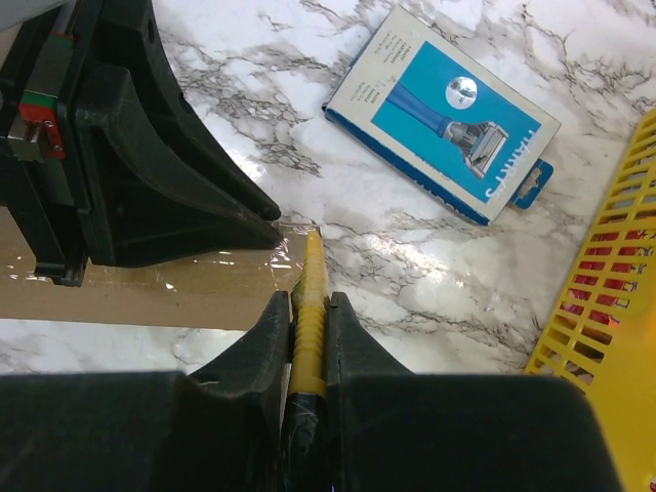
Report the depth value at the point at (x=247, y=252). Around 216 millimeters
Would you say the point at (x=592, y=369) or the point at (x=260, y=215) is farther from the camera? The point at (x=592, y=369)
Give me the range from the camera to the point at (x=244, y=278). Around 218 millimeters
Estimate the camera's range to the point at (x=267, y=285). Around 219 millimeters
How much distance separates the camera from the point at (x=347, y=177)? Around 400 millimeters
Guess how far the point at (x=550, y=51) is from the lens. Around 400 millimeters
Estimate the distance that separates the point at (x=260, y=215) and the point at (x=267, y=285). Around 38 millimeters
